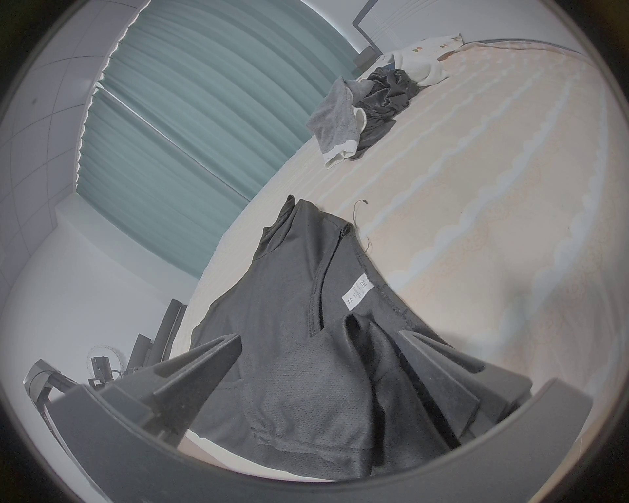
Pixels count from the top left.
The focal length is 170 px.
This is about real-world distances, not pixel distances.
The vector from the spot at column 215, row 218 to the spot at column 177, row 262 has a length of 1.028 metres.
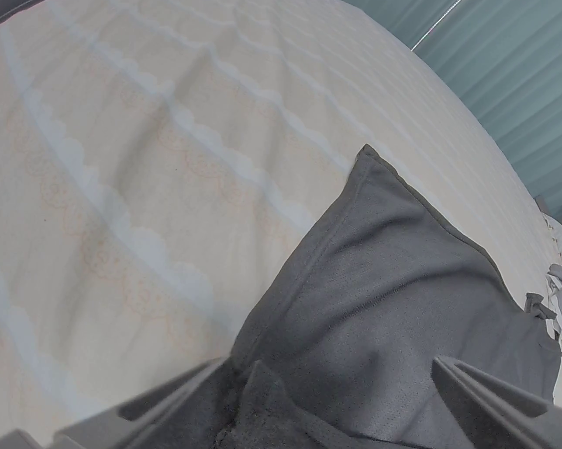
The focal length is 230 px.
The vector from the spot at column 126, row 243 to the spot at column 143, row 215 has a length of 0.017 metres.
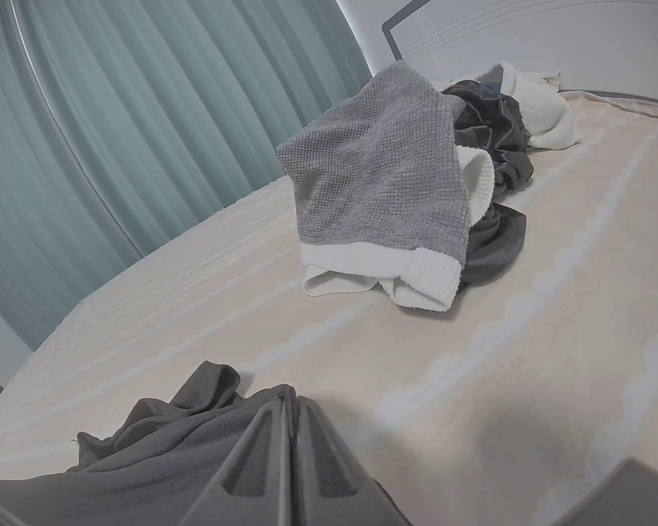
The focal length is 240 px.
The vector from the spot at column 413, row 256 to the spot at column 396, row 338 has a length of 0.047 metres.
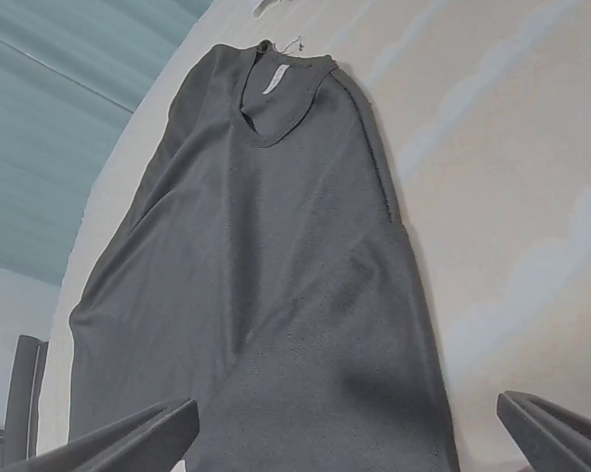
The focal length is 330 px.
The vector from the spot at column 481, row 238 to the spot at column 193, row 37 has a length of 1.113 metres.
